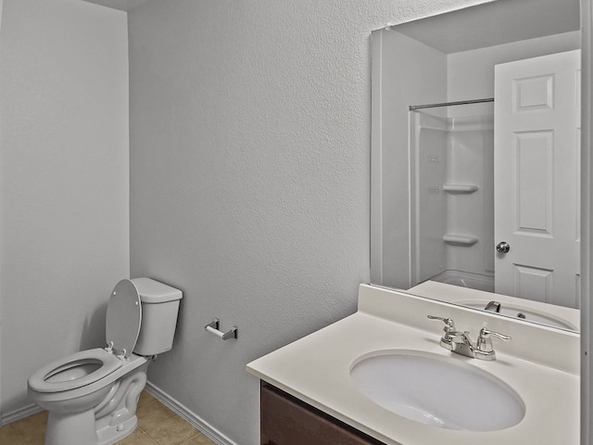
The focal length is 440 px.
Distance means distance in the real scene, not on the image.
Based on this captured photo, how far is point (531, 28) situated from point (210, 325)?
178 centimetres

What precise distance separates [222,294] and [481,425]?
1352 mm

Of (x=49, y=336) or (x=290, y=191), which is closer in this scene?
(x=290, y=191)

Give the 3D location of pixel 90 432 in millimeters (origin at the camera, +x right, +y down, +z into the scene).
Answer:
(-1003, 1021, 2131)

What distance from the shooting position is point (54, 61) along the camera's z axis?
8.07ft

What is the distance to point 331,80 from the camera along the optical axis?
5.29 feet

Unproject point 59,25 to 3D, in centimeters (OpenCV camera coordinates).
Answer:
(-133, -111, 246)

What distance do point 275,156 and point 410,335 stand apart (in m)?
0.91

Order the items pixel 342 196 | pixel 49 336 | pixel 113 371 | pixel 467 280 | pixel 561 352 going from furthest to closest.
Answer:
pixel 49 336 → pixel 113 371 → pixel 342 196 → pixel 467 280 → pixel 561 352

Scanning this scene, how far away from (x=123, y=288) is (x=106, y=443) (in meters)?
0.77

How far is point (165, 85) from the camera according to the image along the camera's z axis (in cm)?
244

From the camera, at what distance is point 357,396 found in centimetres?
100

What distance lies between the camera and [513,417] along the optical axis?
1003mm

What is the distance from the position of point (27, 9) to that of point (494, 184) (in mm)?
2519

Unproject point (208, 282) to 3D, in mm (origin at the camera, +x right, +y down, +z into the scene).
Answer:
(-445, 304, 2225)

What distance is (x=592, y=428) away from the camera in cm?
34

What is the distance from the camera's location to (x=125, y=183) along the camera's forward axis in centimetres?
279

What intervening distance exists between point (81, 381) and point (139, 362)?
0.32 m

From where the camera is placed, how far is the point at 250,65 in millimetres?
1928

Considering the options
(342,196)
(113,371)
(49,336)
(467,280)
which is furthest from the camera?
(49,336)

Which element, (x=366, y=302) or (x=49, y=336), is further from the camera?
(x=49, y=336)

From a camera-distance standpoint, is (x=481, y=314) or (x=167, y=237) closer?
(x=481, y=314)

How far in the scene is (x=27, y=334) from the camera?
8.16ft
